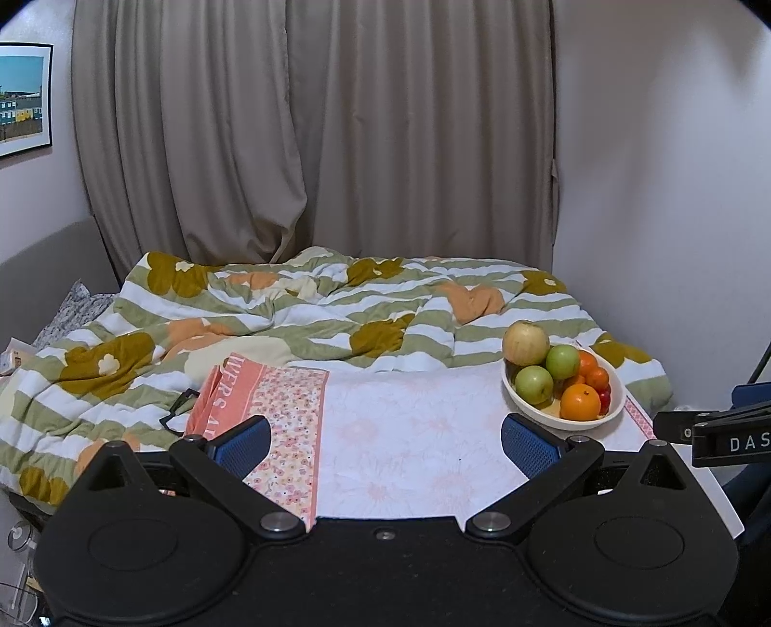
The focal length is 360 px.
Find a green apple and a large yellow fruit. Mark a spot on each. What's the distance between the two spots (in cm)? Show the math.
Green apple: at (563, 360), depth ~ 45.3 cm
Large yellow fruit: at (525, 342), depth ~ 46.9 cm
Offset across the image ~ 5.8 cm
Depth offset = 46.9 - 45.3 = 1.6 cm
Total distance = sqrt(offset across the image**2 + depth offset**2) = sqrt(5.8**2 + 1.6**2) = 6.0 cm
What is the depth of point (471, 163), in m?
1.382
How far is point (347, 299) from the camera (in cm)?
116.8
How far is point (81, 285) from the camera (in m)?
1.083
